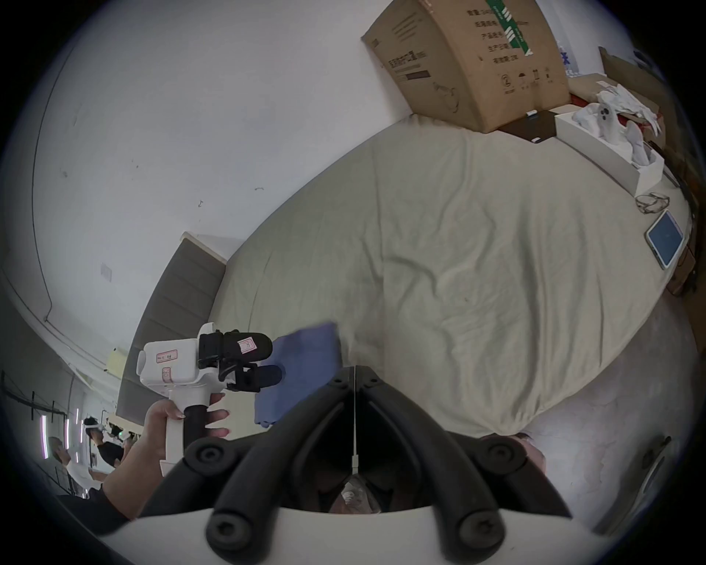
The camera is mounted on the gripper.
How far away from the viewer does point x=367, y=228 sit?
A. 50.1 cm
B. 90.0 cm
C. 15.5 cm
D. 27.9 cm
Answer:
A.
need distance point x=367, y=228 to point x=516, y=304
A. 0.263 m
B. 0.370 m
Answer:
B.
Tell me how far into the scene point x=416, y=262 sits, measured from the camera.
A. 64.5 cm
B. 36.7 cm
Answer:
B.
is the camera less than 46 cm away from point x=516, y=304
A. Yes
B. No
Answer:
A.
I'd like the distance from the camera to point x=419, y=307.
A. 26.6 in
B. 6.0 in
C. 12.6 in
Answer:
C.
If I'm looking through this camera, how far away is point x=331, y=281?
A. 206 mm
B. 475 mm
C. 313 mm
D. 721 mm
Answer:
B.
